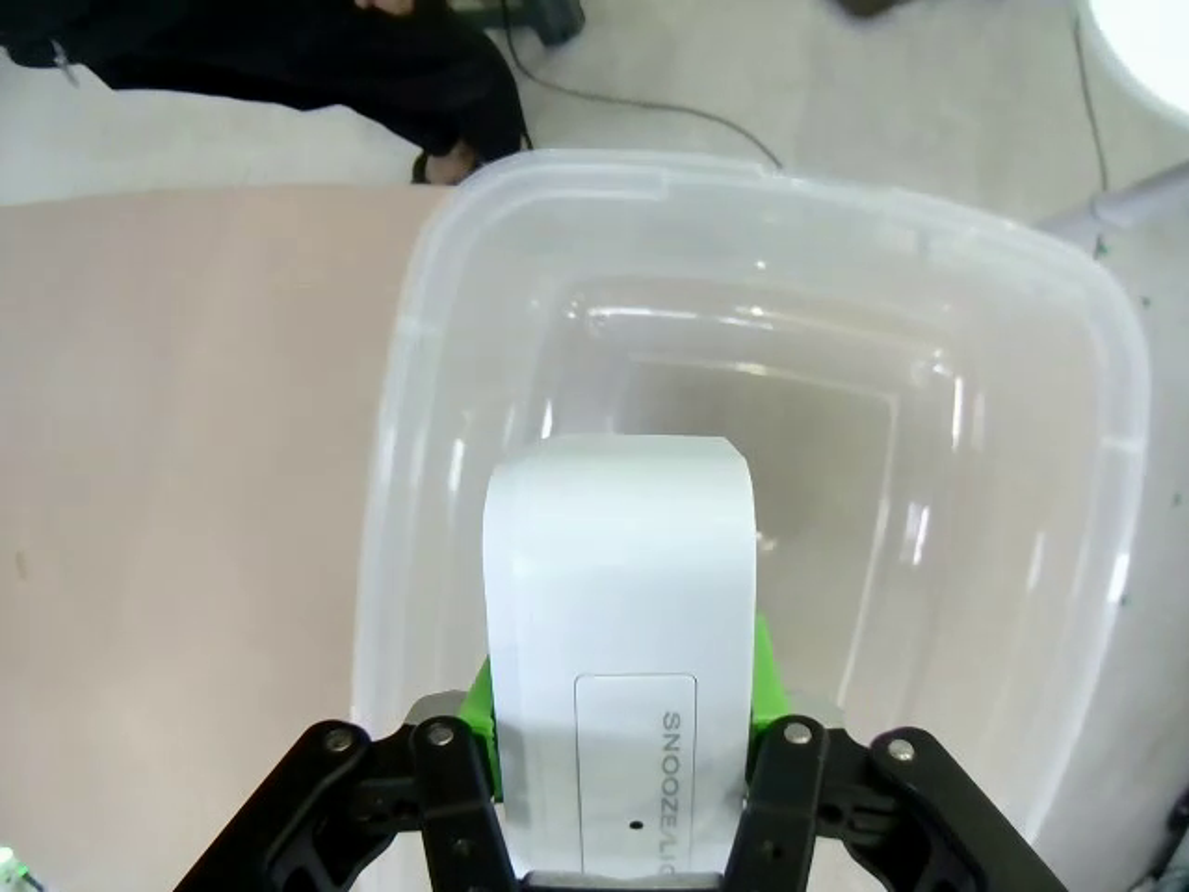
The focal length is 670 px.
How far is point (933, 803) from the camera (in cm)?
8.0
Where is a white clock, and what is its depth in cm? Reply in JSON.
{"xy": [617, 616], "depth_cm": 10.5}
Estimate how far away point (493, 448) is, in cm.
22.5
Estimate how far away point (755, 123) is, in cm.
108.8
